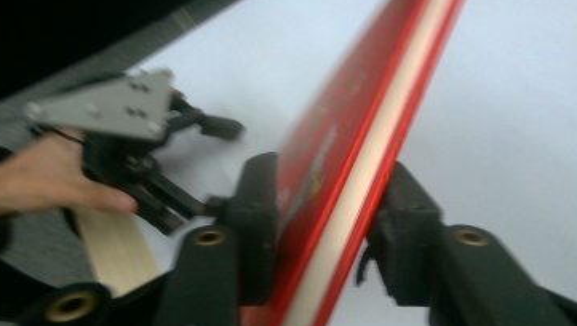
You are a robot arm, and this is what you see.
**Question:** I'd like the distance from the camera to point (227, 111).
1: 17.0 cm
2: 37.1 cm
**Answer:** 2

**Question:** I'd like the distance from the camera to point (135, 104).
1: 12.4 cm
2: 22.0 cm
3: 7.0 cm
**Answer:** 2

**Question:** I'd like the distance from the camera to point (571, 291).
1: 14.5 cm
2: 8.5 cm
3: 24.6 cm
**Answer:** 3

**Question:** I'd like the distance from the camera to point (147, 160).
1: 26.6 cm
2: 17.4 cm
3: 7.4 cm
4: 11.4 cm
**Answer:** 1

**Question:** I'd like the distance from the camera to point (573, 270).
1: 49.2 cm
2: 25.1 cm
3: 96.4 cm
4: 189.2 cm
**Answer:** 2

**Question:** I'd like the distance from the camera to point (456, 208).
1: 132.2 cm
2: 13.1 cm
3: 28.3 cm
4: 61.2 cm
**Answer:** 3

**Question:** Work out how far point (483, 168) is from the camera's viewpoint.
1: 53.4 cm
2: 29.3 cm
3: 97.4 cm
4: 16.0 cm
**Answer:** 2

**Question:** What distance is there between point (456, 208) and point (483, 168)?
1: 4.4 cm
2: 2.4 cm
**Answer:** 1

